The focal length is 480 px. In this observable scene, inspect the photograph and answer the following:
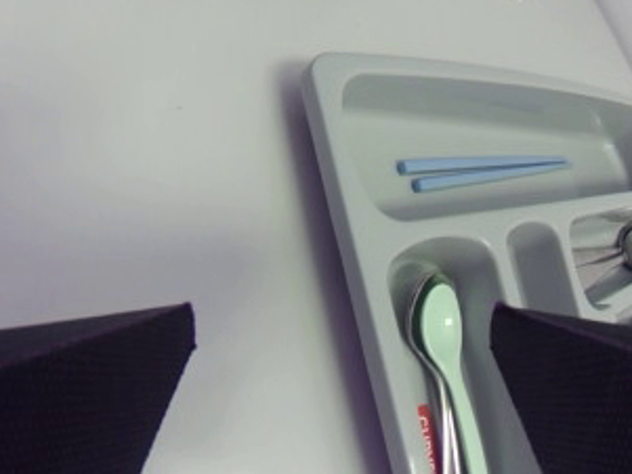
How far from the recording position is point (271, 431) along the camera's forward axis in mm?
177

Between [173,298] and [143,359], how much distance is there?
9.7 centimetres

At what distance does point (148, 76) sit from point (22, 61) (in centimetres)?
5.9

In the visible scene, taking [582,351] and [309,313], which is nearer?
[582,351]

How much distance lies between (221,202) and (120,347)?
4.99 inches

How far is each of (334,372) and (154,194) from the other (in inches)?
4.10

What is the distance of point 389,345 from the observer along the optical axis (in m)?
0.174

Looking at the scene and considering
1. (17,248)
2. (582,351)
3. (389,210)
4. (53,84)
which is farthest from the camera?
(389,210)

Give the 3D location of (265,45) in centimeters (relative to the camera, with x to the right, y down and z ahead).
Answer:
(-2.7, -9.8, 23.1)

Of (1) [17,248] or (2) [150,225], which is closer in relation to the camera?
(1) [17,248]

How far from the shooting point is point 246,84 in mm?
218

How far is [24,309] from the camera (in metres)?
0.147

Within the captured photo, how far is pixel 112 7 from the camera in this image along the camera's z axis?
195mm

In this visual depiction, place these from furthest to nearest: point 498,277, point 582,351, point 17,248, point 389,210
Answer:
point 389,210
point 498,277
point 17,248
point 582,351

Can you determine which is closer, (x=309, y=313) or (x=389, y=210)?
(x=309, y=313)

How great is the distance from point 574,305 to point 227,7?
239 mm

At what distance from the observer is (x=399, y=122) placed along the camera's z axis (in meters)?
0.254

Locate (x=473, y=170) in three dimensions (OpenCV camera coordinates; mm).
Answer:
(93, -38, 269)

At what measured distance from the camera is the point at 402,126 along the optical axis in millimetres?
255

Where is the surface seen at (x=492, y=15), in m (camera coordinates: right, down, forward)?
(0.151, -0.189, 0.359)

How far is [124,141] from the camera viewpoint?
0.182m

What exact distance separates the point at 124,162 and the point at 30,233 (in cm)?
4.8

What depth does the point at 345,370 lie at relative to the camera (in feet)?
0.655
